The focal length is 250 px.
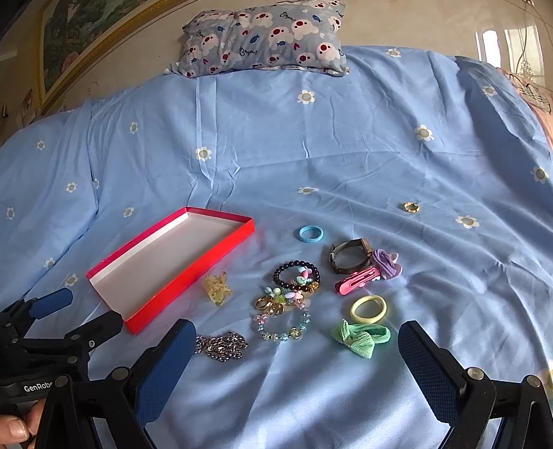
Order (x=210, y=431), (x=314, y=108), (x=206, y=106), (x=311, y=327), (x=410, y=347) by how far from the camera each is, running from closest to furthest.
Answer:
1. (x=410, y=347)
2. (x=210, y=431)
3. (x=311, y=327)
4. (x=314, y=108)
5. (x=206, y=106)

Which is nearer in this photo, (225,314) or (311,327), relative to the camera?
(311,327)

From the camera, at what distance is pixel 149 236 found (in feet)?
1.597

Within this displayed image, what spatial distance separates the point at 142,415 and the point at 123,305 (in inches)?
13.46

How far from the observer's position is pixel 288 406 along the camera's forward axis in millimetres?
153

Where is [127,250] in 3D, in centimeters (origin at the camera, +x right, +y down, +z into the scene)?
(-31.2, 4.5, 44.4)

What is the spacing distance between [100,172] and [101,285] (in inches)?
25.52

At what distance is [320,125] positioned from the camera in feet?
1.999

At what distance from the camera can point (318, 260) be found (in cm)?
33.8

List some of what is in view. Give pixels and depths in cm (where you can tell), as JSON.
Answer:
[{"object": "cartoon-patterned pillow", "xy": [266, 37]}, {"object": "bed", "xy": [330, 145], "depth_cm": 59.3}, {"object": "gilt-framed landscape painting", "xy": [87, 29]}]

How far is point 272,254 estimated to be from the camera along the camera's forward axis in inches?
14.73

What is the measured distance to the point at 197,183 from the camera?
0.675 m

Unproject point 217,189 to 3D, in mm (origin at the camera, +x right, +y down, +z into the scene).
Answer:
(-161, -97, 657)

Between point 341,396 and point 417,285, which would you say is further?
point 417,285

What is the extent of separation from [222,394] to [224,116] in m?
0.684

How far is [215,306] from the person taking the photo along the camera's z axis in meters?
0.292

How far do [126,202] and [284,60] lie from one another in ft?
2.241

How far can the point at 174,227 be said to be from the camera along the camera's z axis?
53.2 centimetres
